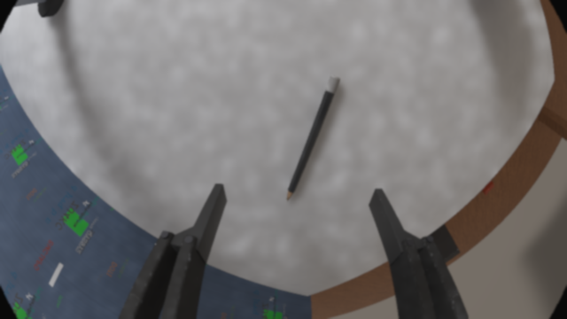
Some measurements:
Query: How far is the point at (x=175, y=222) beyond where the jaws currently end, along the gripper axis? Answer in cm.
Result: Around 5.5 centimetres to go.
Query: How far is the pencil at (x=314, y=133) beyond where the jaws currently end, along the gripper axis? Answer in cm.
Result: Around 5.1 centimetres to go.
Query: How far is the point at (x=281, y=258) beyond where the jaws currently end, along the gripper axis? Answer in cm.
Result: Around 5.6 centimetres to go.
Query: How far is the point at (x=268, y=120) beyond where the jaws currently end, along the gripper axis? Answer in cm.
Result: Around 5.8 centimetres to go.
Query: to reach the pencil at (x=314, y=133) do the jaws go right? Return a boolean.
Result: true
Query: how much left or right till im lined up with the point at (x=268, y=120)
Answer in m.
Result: Should be 0.026 metres to the left.
